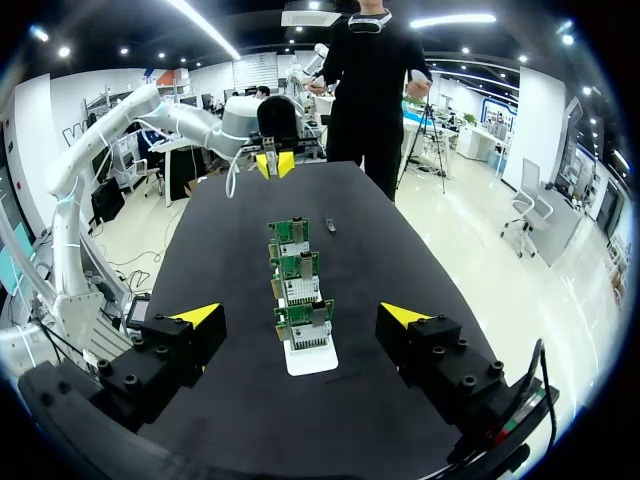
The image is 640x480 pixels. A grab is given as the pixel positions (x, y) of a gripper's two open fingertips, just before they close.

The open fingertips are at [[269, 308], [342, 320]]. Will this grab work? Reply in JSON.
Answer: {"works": true}

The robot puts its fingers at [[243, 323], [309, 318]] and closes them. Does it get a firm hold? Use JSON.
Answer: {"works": false, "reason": "finger_hits_object"}

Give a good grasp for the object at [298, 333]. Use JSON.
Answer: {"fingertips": [[271, 322], [338, 311]]}

